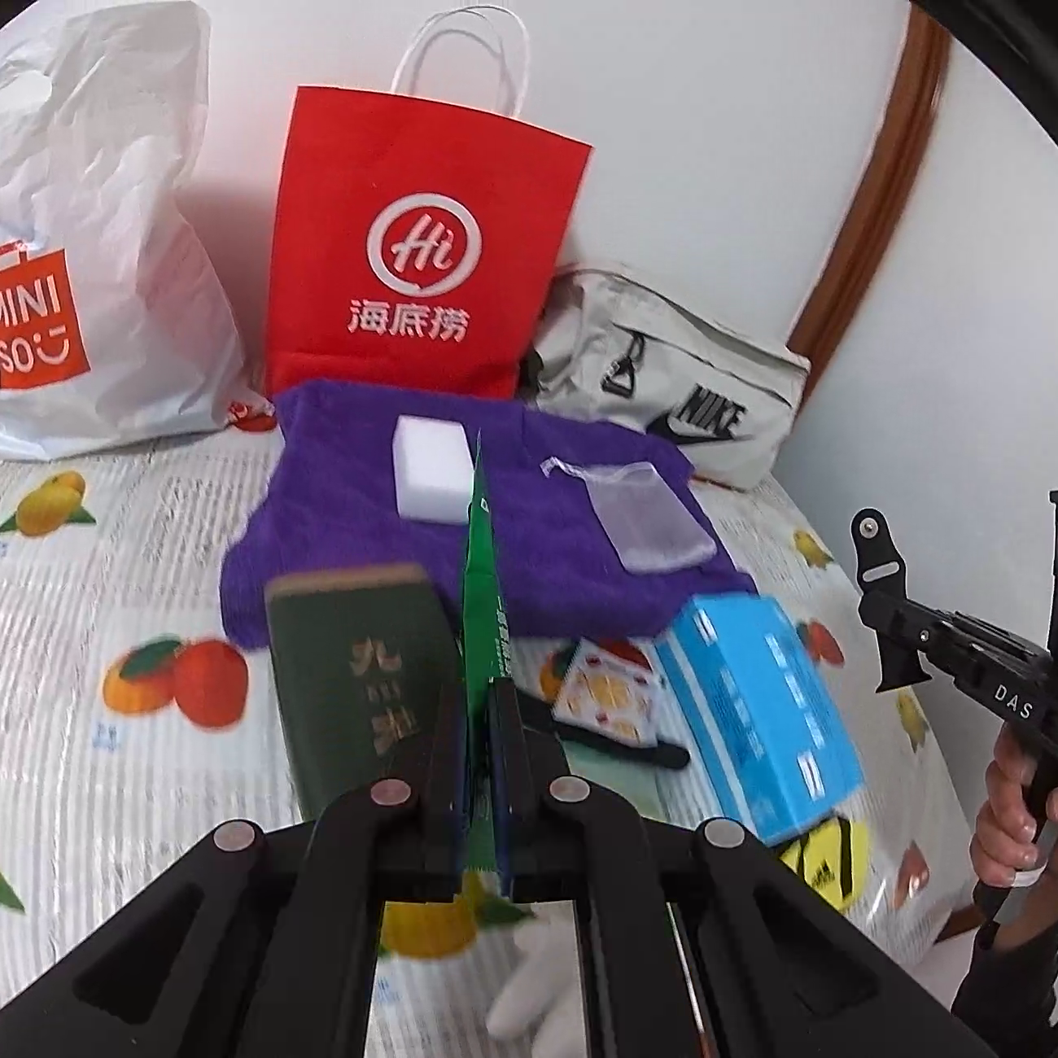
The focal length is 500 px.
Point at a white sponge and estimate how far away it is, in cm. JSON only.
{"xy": [432, 469], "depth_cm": 32.9}
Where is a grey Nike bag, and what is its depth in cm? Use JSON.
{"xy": [676, 382], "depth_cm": 42.8}
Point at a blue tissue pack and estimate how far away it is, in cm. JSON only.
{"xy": [759, 715], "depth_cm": 23.7}
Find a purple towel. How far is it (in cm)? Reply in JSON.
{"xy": [522, 570], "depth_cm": 29.2}
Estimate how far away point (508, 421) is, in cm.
40.4
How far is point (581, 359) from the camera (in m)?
0.44
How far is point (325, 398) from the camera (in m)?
0.36
